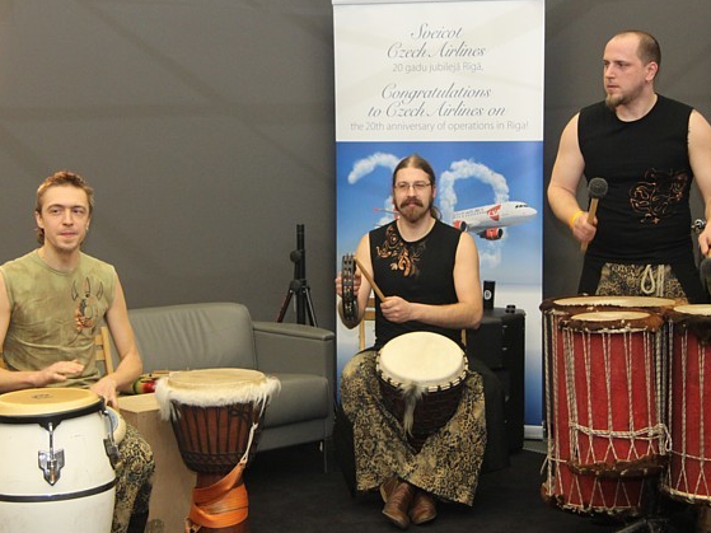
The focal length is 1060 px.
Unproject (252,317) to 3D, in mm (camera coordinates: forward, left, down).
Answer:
(5792, 562, 278)

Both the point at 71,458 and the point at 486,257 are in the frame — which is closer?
the point at 71,458

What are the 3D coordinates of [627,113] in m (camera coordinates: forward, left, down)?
(3.52, -0.90, -0.50)

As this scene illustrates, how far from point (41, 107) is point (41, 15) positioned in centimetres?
42

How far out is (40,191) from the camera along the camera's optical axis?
331cm

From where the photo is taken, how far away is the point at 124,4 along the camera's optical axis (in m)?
5.18

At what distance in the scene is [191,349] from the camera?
482 cm

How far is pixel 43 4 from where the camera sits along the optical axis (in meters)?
4.89

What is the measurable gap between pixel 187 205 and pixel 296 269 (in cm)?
66

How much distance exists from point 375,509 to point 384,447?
0.29 m

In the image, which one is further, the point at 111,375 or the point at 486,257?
the point at 486,257

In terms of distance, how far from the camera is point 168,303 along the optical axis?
5.43 m

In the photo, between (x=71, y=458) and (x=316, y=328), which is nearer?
(x=71, y=458)

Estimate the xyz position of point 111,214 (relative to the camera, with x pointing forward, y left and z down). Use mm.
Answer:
(5187, 1196, -255)

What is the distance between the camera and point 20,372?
10.5ft

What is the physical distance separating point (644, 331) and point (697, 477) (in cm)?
46

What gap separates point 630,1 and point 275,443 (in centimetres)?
293

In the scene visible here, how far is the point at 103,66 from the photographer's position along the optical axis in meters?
5.11

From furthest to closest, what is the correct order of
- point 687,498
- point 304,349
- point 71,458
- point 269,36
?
point 269,36 → point 304,349 → point 687,498 → point 71,458

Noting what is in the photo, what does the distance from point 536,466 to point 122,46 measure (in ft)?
9.18

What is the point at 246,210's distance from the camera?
565cm

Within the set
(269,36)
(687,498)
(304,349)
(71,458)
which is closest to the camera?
(71,458)

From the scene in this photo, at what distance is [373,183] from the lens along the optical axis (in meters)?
5.44
